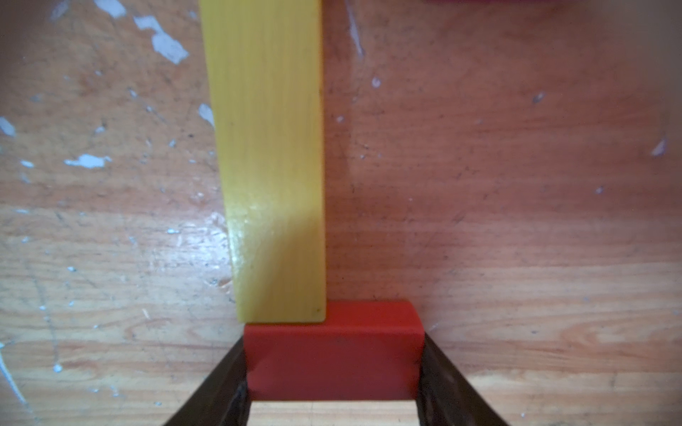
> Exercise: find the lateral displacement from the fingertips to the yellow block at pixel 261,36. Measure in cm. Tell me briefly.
Something like 1.8 centimetres to the left.
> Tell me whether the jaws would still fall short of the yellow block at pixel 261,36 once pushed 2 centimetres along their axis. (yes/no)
No.
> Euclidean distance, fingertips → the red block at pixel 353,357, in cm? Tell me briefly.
Around 1.7 centimetres, I'd say.
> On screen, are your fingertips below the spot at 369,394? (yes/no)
No.
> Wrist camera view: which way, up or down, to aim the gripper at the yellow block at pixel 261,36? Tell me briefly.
In the picture, up.
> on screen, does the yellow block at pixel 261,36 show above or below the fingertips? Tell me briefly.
In the camera image, the yellow block at pixel 261,36 is above the fingertips.
